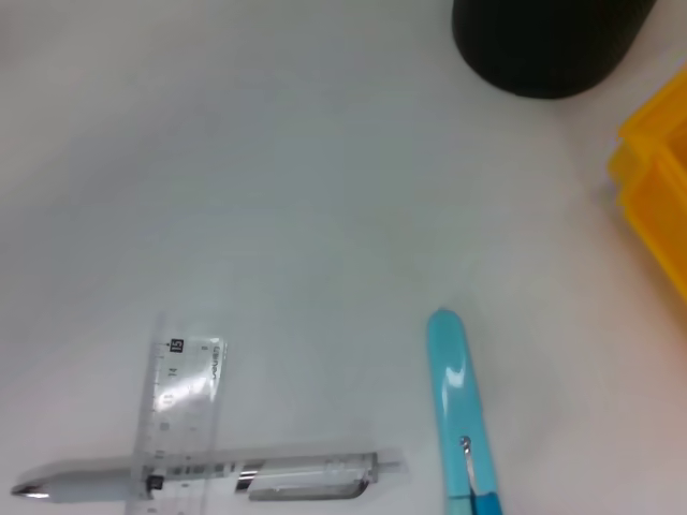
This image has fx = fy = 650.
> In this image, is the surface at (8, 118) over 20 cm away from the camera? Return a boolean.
true
